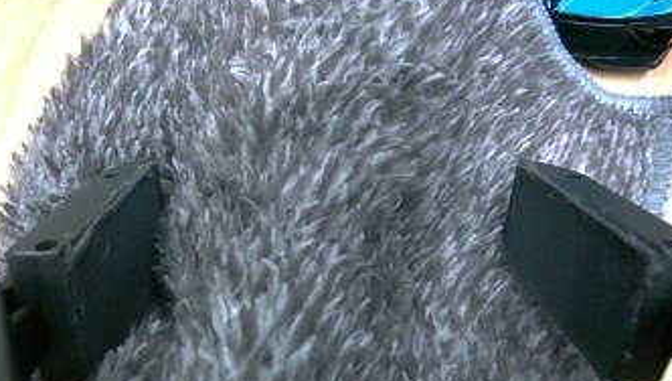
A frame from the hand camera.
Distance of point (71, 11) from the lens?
5.4 inches.
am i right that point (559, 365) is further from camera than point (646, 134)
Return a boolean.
False
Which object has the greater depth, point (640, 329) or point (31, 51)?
Point (31, 51).
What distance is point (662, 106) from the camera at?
4.1 inches.
